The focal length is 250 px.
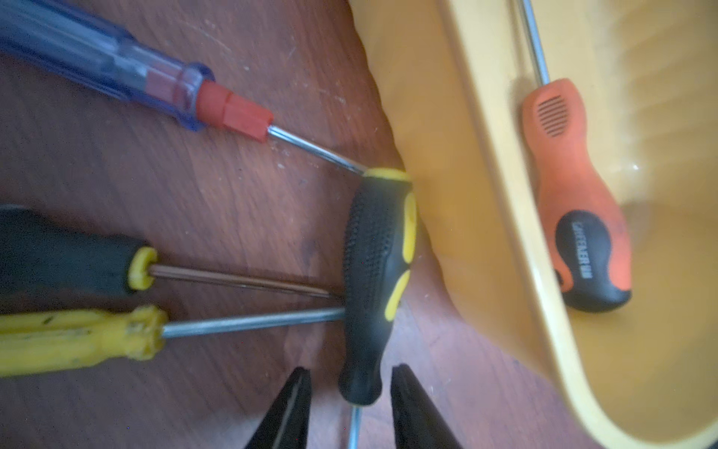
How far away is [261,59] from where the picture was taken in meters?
0.10

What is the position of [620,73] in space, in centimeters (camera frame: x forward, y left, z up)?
(13.9, -14.8, 8.2)

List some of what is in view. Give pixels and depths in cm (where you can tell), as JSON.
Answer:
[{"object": "yellow-handled screwdriver", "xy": [77, 338], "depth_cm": 8.0}, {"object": "storage box", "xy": [446, 155], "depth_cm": 7.5}, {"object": "black-and-yellow screwdriver", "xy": [374, 271], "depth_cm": 8.7}, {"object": "orange-and-black screwdriver", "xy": [574, 185], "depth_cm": 11.2}, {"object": "blue clear-handled screwdriver", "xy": [117, 66]}, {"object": "yellow-collared screwdriver", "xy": [66, 256], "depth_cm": 7.7}]

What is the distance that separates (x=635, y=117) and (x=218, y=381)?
24.6 cm

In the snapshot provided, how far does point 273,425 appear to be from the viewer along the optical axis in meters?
0.06

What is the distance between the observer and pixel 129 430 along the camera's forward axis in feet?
0.32

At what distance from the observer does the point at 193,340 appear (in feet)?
0.33

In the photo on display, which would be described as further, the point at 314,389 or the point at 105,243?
the point at 314,389

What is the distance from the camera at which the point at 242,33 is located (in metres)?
0.10

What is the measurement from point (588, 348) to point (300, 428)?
0.385 feet

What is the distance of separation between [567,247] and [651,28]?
0.12 m

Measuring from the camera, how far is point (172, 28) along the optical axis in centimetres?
9.5

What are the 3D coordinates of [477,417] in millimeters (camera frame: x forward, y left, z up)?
(133, -66, -92)

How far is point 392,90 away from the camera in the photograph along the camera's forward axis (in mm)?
91

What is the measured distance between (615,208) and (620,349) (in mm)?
55

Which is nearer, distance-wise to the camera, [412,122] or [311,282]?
[412,122]

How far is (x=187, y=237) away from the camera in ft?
0.32

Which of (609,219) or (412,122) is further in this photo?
(609,219)
